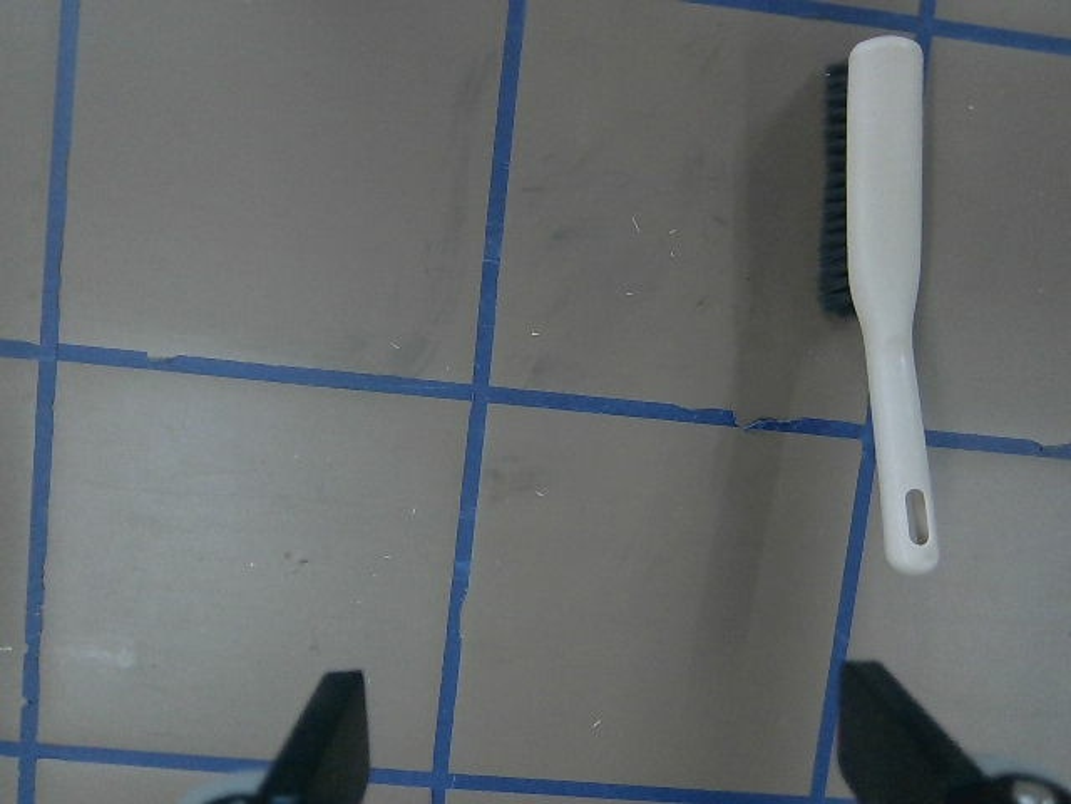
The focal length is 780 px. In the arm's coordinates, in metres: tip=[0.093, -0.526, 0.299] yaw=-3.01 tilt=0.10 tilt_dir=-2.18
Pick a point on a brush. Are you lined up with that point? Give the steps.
Brush: pixel (872, 225)
Where the gripper would land: (529, 488)
Offset right in the image ≈ 0.180 m
Offset up in the image ≈ 0.141 m
Image right, in the arm's axes = (cos(yaw), sin(yaw)) = (cos(-3.01), sin(-3.01)) = (-0.991, -0.131)
Image up, in the arm's axes = (-sin(yaw), cos(yaw)) = (0.131, -0.991)
Move = offset right × image right + offset up × image up = 0.180 × (-0.991, -0.131) + 0.141 × (0.131, -0.991) = (-0.160, -0.163) m
Goal = tip + move = (0.093, -0.526) + (-0.160, -0.163) = (-0.067, -0.689) m
Distance to move = √((-0.160)² + (-0.163)²) = 0.228 m
Lined up (within 0.02 m)? 0.228 ≥ 0.02, so no
